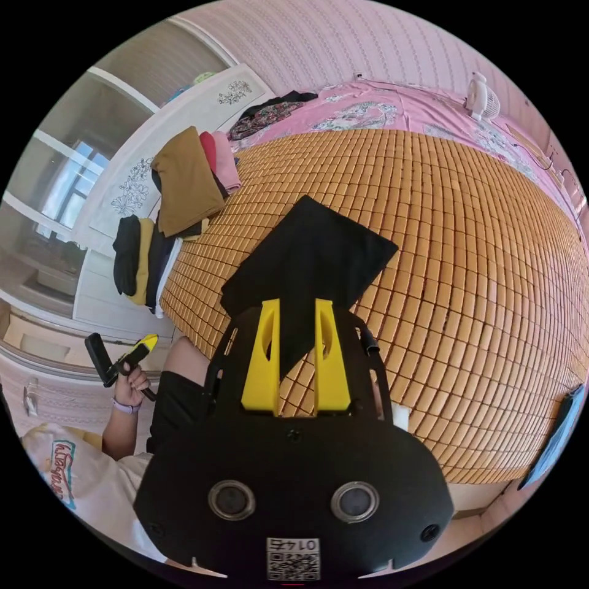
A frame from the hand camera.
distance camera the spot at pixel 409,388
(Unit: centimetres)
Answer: The spot at pixel 409,388 sits about 19.4 cm away.
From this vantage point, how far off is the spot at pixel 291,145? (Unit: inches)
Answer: 18.4 in from the camera.
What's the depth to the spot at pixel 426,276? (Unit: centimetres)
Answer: Close to 22.1 cm.
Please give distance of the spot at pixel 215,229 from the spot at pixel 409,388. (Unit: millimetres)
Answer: Straight line: 609 mm.
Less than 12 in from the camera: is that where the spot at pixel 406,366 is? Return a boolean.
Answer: True
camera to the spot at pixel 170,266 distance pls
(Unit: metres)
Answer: I'd estimate 0.549 m.
